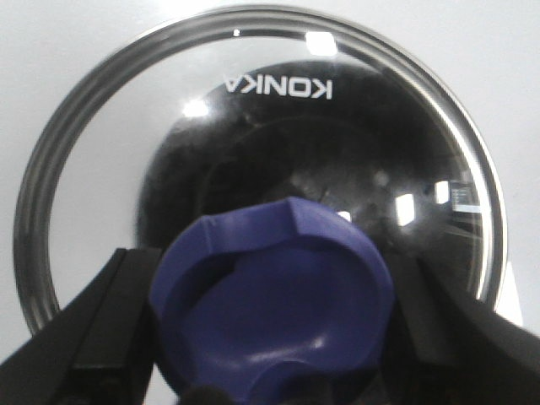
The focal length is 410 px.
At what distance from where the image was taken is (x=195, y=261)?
0.271 feet

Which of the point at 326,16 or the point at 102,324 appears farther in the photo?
the point at 326,16

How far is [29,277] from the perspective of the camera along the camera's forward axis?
0.179 m

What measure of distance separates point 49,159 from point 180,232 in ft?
0.199

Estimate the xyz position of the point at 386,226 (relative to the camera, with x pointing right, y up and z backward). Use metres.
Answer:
(0.051, -0.019, -0.182)

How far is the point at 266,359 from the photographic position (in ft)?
0.293

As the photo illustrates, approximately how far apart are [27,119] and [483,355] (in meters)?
0.308

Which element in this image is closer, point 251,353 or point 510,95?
point 251,353

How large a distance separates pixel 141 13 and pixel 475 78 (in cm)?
23.0

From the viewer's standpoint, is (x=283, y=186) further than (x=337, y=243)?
Yes

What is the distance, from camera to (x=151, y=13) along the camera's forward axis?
286 millimetres

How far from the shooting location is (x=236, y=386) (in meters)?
0.085

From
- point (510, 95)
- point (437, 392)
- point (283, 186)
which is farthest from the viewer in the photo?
point (510, 95)

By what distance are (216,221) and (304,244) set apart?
19 millimetres

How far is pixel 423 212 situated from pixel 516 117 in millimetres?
142

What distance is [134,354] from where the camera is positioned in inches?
3.07

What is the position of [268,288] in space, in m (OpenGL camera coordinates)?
(0.000, -0.023, -0.089)

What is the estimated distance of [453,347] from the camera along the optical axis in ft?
0.261

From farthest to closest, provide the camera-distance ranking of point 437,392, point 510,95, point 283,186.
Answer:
point 510,95 > point 283,186 > point 437,392

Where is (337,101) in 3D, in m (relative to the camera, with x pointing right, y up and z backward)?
(0.030, 0.037, -0.188)

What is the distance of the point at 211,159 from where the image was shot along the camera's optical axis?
0.615 feet

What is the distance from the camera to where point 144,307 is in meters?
0.087
